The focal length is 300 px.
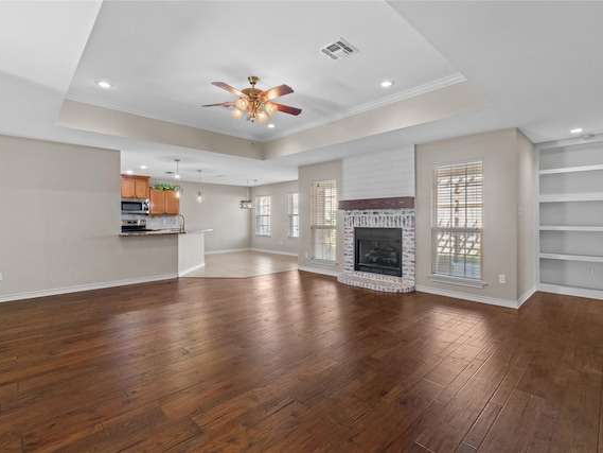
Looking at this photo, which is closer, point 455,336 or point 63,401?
point 63,401

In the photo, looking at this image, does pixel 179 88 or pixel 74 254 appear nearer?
pixel 179 88

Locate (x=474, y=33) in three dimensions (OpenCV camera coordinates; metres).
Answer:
(1.25, -1.40, 2.22)

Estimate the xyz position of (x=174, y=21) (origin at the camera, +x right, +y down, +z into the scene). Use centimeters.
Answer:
(-112, -180, 265)

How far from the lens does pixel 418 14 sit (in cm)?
197

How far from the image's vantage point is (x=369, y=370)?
8.51ft

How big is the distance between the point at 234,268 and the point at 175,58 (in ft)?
17.6

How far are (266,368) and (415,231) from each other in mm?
3968

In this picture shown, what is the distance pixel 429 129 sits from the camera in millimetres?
4520

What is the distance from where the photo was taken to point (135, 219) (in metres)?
9.32

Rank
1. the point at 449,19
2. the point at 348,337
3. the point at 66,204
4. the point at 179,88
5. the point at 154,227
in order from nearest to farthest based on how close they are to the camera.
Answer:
the point at 449,19
the point at 348,337
the point at 179,88
the point at 66,204
the point at 154,227

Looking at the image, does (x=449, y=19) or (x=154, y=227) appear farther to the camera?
(x=154, y=227)

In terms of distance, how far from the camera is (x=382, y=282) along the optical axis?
5.65 m

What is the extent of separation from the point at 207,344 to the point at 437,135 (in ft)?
14.6

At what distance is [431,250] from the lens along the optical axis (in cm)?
535

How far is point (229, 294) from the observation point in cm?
520

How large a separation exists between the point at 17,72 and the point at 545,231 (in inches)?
299

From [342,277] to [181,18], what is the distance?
4.93 meters

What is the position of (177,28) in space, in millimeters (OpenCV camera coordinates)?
(-1125, -1798, 2739)

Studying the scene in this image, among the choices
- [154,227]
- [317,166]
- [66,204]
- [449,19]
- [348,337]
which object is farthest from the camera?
[154,227]

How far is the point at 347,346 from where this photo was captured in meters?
3.09

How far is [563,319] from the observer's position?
394 centimetres

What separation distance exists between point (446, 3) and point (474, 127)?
9.98 feet
